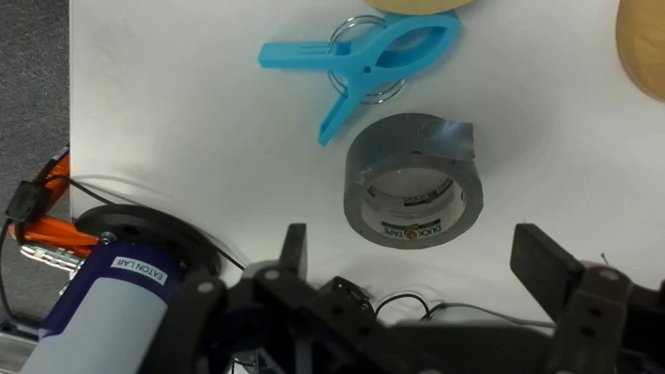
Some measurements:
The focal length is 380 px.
<question>Judging by the image, how wide do you think the tape at (x=412, y=185) is (mm)?</question>
<answer>approx. 97 millimeters</answer>
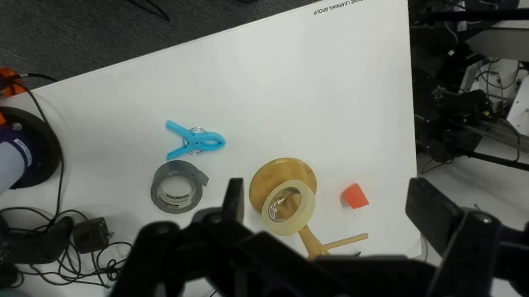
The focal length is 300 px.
<question>Judging by the image, how wide do you think the dark grey tape roll is (mm)?</question>
<answer>approx. 104 millimeters</answer>
